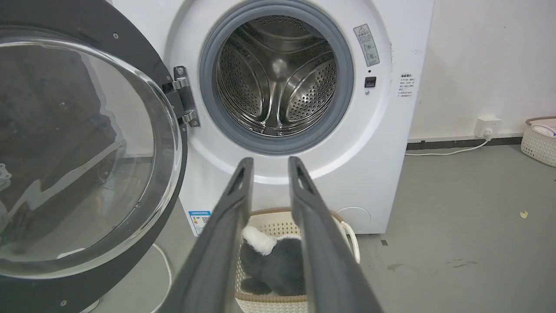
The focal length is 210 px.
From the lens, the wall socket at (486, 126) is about 949 mm away.
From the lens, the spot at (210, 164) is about 549 mm away.
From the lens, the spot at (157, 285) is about 582 mm away.
